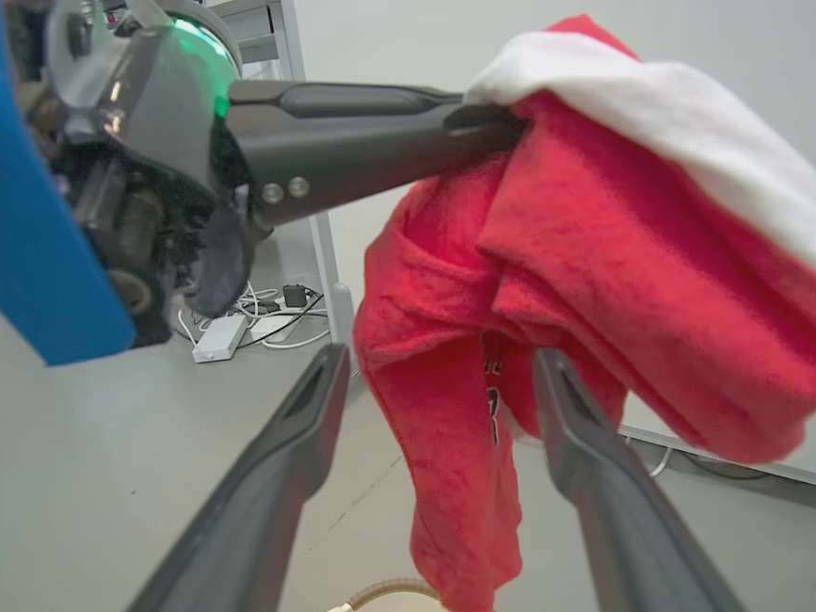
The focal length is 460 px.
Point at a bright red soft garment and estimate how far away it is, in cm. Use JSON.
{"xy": [647, 243], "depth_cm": 9.0}
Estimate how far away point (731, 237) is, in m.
0.08
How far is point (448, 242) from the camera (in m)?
0.11
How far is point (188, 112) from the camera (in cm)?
10.2
